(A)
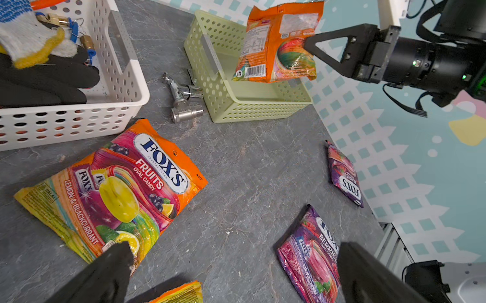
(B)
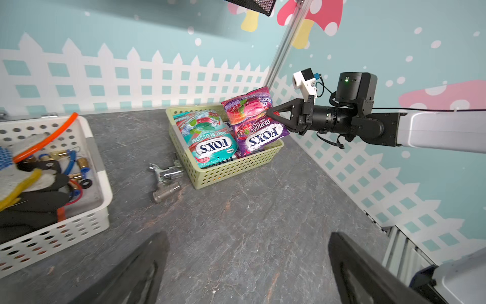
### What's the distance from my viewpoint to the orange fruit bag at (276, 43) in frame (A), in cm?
34.1 cm

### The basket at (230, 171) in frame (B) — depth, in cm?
44.3 cm

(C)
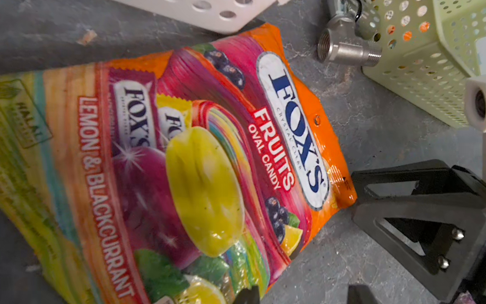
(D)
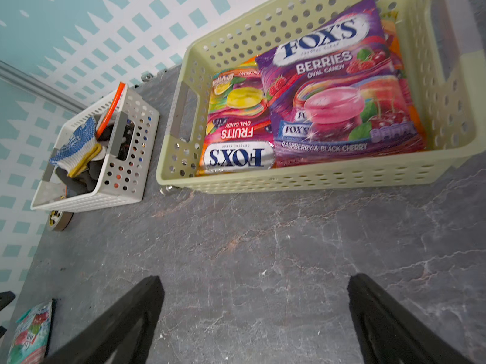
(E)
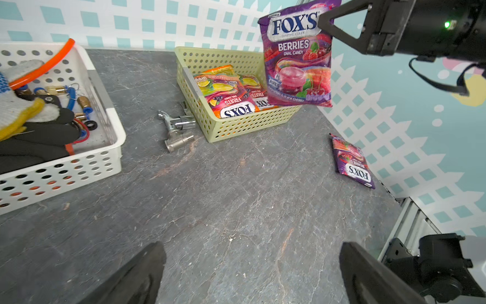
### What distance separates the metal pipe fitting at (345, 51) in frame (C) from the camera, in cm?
21.4 cm

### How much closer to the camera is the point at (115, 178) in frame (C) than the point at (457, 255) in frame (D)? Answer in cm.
4.2 cm

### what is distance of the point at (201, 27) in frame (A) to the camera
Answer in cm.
39.1 cm

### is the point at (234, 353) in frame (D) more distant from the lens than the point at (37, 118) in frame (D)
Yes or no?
no

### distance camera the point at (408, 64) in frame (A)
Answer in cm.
28.7 cm

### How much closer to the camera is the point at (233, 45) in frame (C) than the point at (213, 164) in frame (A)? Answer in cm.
22.8 cm

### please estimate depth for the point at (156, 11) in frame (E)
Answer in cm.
48.3 cm

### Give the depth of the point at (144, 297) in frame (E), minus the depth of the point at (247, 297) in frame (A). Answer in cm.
-24.3 cm

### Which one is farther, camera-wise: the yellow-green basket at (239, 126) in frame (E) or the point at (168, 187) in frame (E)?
the yellow-green basket at (239, 126) in frame (E)

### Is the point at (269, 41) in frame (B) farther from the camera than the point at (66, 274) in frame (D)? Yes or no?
yes

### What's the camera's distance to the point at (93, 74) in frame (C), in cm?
11.8 cm

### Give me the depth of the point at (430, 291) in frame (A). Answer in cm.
42.4 cm

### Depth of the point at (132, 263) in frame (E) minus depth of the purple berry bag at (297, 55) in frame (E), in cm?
-22.6 cm

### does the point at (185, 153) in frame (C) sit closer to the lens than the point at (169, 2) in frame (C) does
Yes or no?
yes

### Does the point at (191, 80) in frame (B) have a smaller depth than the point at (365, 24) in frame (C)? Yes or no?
no

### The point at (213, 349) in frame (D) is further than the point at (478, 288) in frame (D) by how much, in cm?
10.1 cm

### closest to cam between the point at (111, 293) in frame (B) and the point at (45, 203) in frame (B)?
the point at (111, 293) in frame (B)

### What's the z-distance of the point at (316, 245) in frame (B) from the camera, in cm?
42.3 cm

